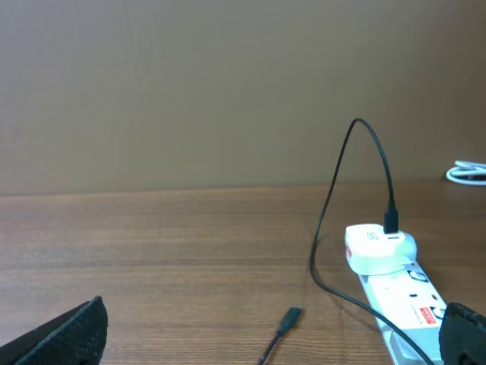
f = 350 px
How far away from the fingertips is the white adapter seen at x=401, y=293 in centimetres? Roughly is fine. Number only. 27
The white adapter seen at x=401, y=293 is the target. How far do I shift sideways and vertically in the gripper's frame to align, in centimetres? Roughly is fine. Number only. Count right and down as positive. 12, 15
